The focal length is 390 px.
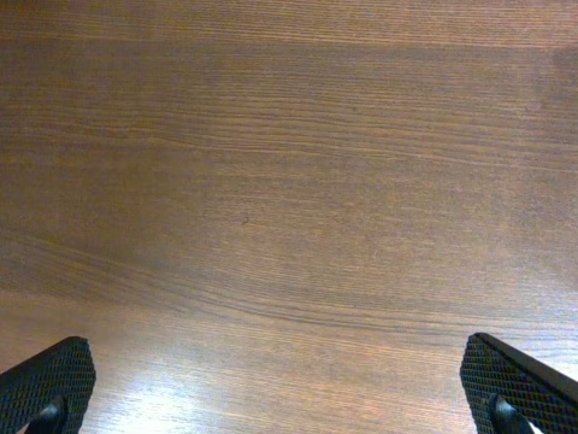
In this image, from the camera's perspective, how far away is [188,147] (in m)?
0.39

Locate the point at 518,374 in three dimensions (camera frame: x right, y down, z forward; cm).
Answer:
(4.4, 3.0, 7.5)

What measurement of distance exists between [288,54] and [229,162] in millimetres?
117

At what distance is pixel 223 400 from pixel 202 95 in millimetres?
310

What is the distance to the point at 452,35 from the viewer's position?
353 mm

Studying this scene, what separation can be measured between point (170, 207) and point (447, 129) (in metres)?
0.28

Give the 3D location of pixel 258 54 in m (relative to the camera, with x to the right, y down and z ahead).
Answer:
(-0.030, -0.157, 0.379)

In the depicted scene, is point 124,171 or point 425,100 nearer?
point 425,100

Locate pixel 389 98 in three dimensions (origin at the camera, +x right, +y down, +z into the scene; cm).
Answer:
(9.3, -11.0, 36.3)

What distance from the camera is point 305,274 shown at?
0.38 meters

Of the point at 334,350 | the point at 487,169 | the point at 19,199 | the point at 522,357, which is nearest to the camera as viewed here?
the point at 522,357

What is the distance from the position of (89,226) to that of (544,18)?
47.7 cm

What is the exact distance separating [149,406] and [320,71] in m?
0.39

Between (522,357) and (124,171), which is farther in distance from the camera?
(124,171)

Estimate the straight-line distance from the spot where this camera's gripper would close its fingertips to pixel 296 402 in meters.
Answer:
0.33

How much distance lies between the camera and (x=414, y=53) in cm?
35.8

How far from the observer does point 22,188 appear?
0.42 meters

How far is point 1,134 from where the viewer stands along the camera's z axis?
16.62 inches

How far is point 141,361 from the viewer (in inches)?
16.07

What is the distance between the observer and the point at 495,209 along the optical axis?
1.160 feet

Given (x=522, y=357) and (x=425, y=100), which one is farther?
(x=425, y=100)

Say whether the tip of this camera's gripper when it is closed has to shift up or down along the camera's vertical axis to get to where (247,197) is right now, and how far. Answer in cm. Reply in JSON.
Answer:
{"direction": "up", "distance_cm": 5.3}

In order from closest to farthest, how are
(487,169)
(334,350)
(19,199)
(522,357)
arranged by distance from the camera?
1. (522,357)
2. (487,169)
3. (334,350)
4. (19,199)

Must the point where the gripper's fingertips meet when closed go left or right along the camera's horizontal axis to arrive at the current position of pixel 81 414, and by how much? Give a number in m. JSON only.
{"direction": "left", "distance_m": 0.046}

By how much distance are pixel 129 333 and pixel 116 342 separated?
1.9 cm

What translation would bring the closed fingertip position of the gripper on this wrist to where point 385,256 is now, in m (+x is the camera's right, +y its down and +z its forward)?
(0.094, 0.003, 0.274)

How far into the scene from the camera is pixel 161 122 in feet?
1.30
